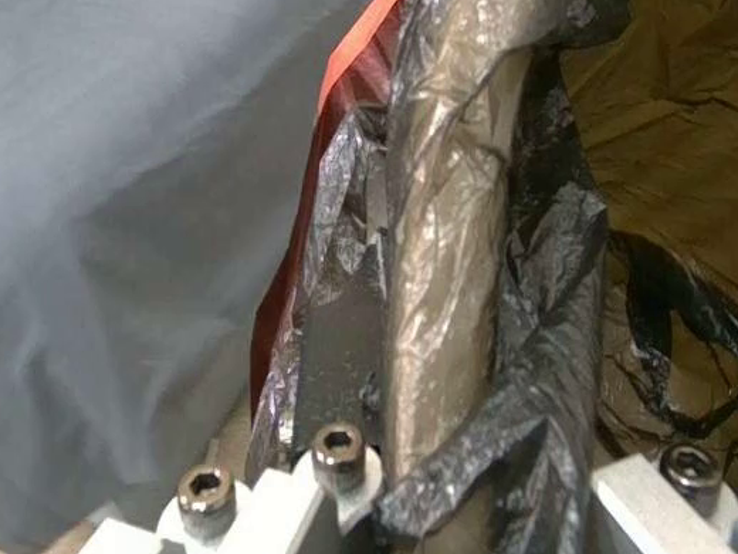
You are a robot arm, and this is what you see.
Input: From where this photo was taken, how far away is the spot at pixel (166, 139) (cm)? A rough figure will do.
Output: 49 cm
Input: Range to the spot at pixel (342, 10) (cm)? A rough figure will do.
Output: 65 cm
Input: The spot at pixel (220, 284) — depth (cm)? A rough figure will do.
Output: 55 cm
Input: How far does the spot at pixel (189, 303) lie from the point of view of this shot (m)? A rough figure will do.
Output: 0.51 m
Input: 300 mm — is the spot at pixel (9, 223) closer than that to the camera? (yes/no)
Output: No
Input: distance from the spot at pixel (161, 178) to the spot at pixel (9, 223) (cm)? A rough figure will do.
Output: 10 cm
